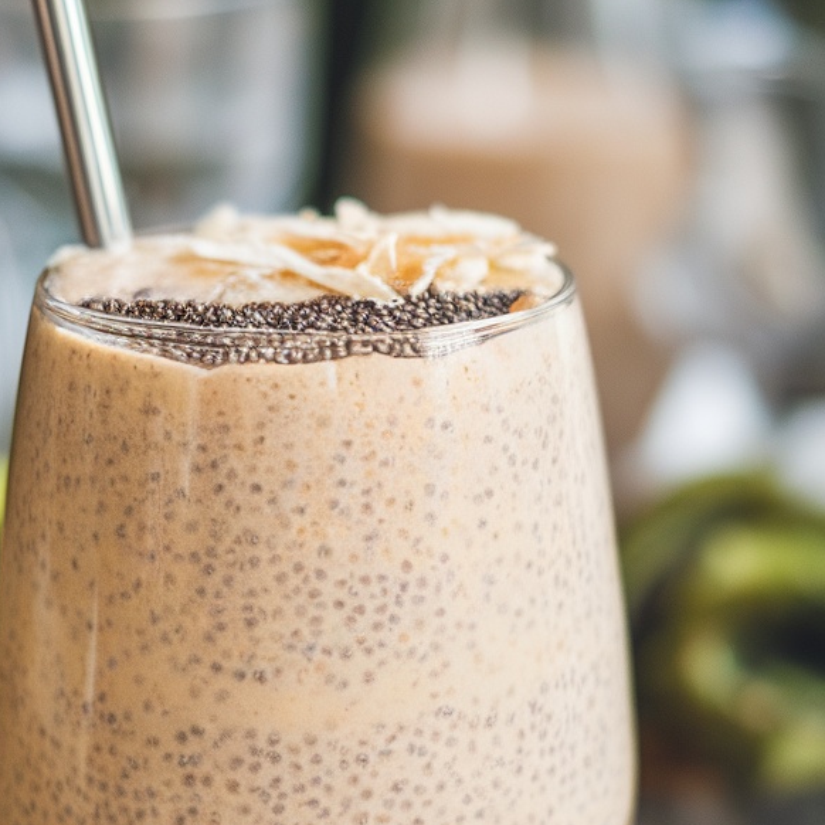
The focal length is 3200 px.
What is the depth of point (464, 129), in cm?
62.1
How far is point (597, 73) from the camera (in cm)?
63.0
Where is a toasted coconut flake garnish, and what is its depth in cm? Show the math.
Pixel: (319, 258)
Opposite edges: (55, 270), (550, 250)
Apparent span = sqrt((550 - 55)^2 + (270 - 250)^2) = 495 px
Real span: about 5.5 cm
Distance from the camera = focal length * real span / apparent span = 3200 * 5.5 / 495 = 35.6 cm
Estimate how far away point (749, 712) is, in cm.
43.4
